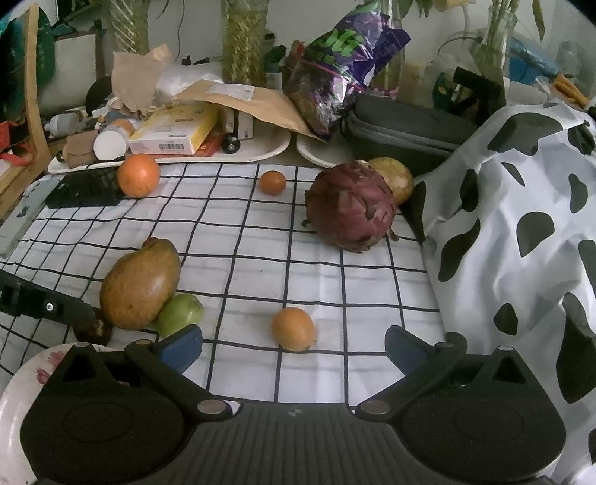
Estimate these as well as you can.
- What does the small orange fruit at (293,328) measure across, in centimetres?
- 3.0 centimetres
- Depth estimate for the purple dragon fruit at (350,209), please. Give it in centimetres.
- 20.3 centimetres
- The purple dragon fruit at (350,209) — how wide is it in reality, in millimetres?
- 77 millimetres
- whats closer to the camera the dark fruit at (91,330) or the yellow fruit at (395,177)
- The dark fruit
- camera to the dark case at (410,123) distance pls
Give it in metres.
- 0.277 metres
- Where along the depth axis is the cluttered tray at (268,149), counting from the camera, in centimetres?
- 33.9 centimetres
